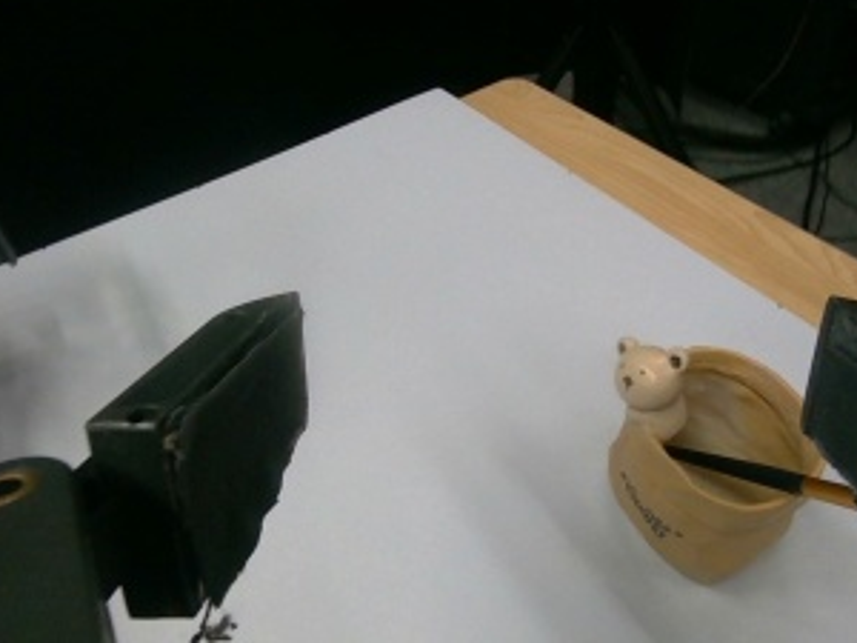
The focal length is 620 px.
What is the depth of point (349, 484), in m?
0.329
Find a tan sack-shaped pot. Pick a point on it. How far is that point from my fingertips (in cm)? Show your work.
Where the fingertips would meet: pixel (542, 335), depth ≈ 11.2 cm
Tan sack-shaped pot: pixel (709, 404), depth ≈ 29.8 cm
Forward = object depth - fingertip depth = 29.8 - 11.2 = 18.6 cm
Right of the fingertips ≈ 9.5 cm
Down from the fingertips ≈ 4.4 cm
Distance = sqrt(forward^2 + right^2 + down^2) = sqrt(18.6^2 + 9.5^2 + 4.4^2) = 21.3 cm
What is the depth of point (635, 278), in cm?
42.1
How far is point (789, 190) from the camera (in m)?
1.486
